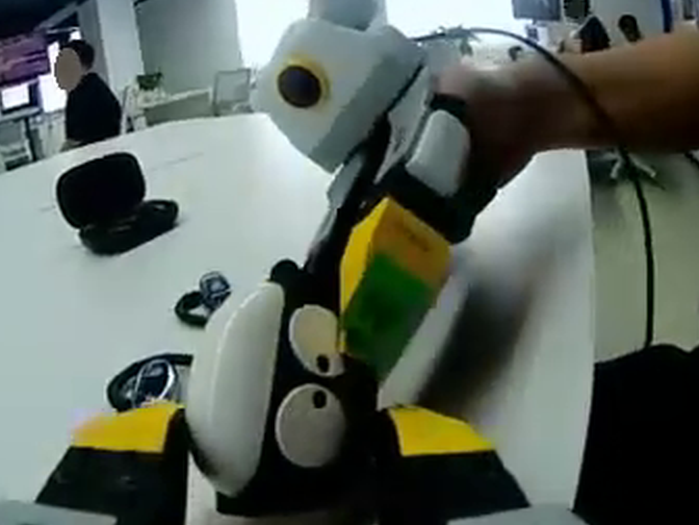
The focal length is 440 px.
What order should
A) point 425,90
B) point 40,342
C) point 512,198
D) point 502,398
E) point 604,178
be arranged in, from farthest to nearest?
point 604,178
point 512,198
point 40,342
point 425,90
point 502,398

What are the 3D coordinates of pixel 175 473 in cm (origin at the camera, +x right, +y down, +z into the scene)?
(-3.4, 4.6, 7.9)

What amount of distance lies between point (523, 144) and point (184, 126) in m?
0.976

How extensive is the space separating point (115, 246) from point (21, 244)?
0.457 ft

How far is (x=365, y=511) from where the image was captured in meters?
0.118

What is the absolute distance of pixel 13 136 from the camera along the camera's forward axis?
2.951 meters

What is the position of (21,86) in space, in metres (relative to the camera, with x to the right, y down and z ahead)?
(-2.327, -1.207, 2.307)

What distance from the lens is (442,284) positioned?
0.444 ft

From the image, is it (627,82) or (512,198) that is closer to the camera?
(627,82)

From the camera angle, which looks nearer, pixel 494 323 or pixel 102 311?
pixel 494 323

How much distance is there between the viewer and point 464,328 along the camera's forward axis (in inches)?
7.73

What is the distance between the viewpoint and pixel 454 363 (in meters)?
0.176

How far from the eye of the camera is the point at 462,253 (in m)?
0.262

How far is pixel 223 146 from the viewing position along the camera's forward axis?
665 millimetres

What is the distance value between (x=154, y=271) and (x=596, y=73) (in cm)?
31.2

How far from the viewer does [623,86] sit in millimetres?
215

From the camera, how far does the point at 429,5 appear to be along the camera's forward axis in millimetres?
4028

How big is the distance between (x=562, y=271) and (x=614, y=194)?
2.439m

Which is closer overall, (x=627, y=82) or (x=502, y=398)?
(x=502, y=398)

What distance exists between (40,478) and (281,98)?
0.656 feet

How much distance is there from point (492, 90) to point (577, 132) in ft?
0.217

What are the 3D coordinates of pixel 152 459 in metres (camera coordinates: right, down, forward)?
(-0.037, 0.041, 0.075)

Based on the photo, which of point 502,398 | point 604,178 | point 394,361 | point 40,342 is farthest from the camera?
point 604,178
